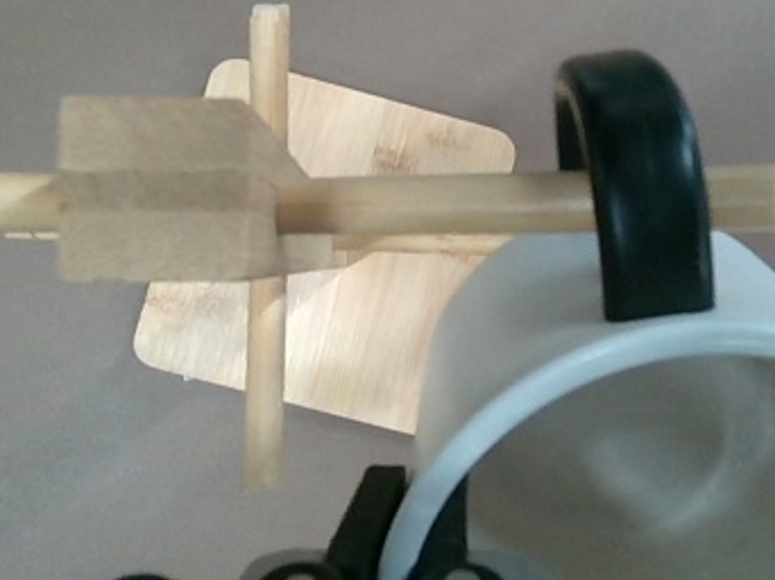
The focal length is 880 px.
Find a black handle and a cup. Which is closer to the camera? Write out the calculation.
Black handle: at (624, 123), depth ≈ 12.0 cm
Cup: at (730, 458), depth ≈ 20.3 cm
Comparison: 12.0 < 20.3
Closer: black handle
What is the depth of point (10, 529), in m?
0.435
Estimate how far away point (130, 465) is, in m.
0.441
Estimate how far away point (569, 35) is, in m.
0.470
